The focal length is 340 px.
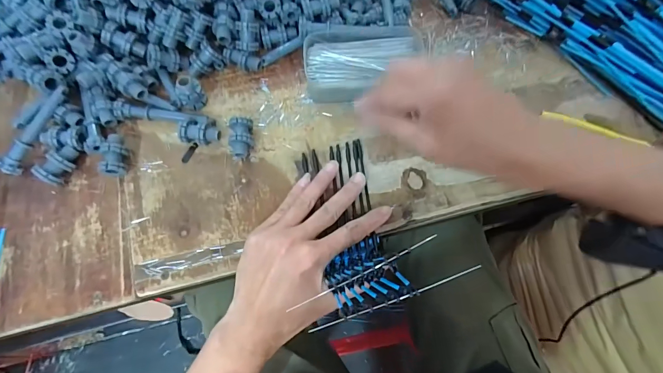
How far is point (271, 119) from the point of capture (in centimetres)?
35.8

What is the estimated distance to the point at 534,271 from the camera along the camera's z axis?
87.1cm

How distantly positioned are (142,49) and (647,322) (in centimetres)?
90.3

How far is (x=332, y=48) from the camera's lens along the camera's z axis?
352 millimetres

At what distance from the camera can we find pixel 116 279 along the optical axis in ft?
1.014

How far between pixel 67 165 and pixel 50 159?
1.4cm

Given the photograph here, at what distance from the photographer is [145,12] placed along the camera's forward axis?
0.346 m

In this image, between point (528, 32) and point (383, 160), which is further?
point (528, 32)

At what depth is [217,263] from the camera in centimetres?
31.4

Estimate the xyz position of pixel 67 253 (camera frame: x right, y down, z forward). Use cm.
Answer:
(-24.3, 6.1, 31.6)

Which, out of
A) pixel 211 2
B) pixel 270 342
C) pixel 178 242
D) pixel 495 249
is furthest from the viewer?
pixel 495 249

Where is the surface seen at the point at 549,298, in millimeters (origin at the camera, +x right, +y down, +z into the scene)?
(532, 275, 837)

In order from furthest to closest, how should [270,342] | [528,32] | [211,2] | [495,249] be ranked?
1. [495,249]
2. [528,32]
3. [211,2]
4. [270,342]

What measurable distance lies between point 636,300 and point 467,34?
60.9 centimetres

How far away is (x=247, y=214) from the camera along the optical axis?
0.327m

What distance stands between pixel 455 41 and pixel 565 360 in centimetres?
81.8

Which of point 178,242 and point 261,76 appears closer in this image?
point 178,242

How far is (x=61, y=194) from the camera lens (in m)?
0.333

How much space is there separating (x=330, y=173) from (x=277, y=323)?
141mm

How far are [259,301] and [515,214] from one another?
0.911 meters

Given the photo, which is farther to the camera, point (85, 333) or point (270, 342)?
point (85, 333)

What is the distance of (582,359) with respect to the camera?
0.763 meters

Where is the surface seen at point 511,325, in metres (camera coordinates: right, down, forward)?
(0.210, 0.162, 0.399)
